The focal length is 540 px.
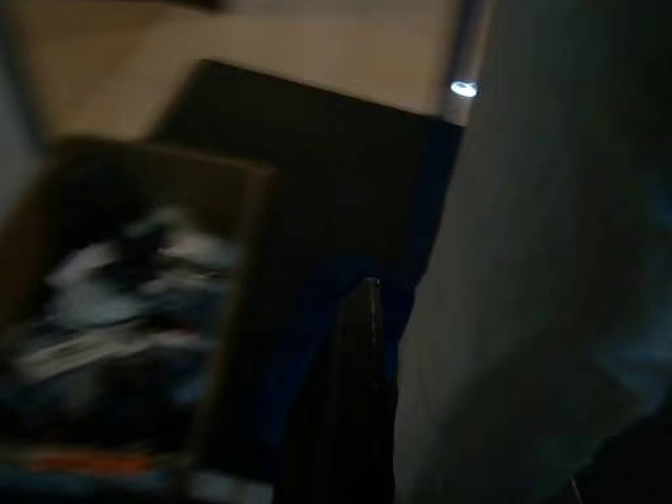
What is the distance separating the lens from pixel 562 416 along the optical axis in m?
0.06

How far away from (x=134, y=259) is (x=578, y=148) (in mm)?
619

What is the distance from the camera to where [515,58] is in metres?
0.05

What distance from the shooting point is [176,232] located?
0.66 metres

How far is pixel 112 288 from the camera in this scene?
0.59m

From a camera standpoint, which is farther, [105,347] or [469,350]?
[105,347]

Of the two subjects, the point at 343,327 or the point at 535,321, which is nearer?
the point at 535,321

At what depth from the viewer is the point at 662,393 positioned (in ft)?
0.18

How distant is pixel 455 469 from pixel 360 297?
0.03 m

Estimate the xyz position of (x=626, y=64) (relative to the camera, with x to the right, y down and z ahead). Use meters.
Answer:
(0.021, -0.014, 0.038)

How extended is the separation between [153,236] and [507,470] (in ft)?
2.03

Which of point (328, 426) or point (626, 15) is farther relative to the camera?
point (328, 426)

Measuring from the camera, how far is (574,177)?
0.04m

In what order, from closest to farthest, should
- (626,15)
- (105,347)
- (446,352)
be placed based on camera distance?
1. (626,15)
2. (446,352)
3. (105,347)

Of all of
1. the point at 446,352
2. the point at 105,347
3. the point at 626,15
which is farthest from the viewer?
the point at 105,347

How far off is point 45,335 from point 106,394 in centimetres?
9.4

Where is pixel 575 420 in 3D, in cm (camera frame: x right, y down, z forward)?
(2.5, 1.8, 5.5)

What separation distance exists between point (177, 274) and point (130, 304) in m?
0.06

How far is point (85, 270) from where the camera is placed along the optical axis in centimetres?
58.9

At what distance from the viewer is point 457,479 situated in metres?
0.06

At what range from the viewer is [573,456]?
0.06 metres

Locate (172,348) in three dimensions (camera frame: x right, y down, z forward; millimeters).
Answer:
(-172, 102, 582)
